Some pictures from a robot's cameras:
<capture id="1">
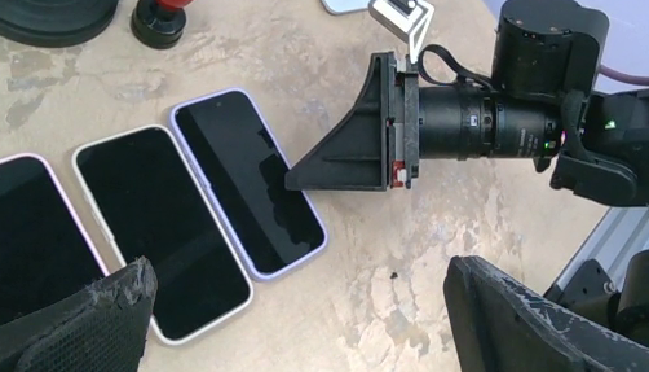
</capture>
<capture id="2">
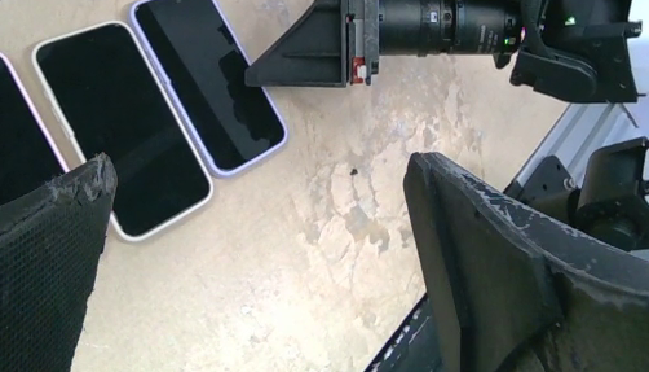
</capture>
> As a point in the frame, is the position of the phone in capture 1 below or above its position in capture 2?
below
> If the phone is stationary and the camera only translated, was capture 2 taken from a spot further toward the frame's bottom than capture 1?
yes
